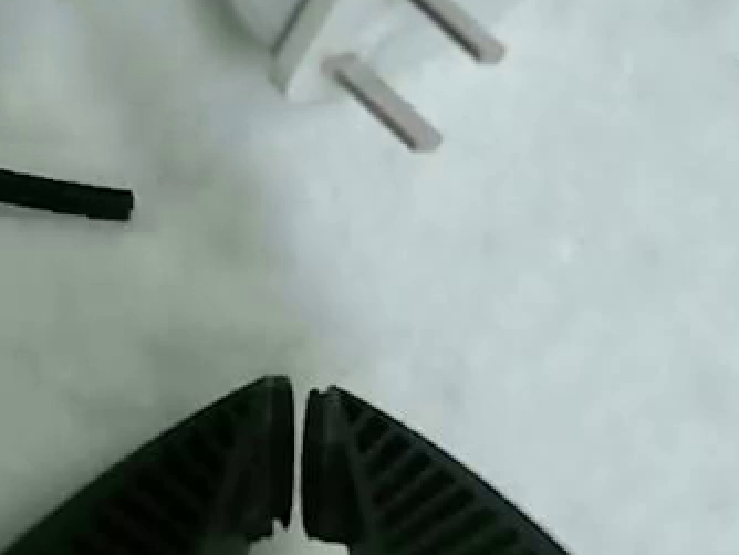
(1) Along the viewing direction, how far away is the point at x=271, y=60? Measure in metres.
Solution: 0.135 metres
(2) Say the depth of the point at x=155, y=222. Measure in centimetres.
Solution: 13.4 centimetres
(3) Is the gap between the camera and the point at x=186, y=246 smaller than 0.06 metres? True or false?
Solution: False
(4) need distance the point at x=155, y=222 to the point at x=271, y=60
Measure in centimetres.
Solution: 2.7 centimetres
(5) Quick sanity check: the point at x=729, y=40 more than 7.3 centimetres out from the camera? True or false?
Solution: True
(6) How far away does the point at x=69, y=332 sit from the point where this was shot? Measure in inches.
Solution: 5.2 inches
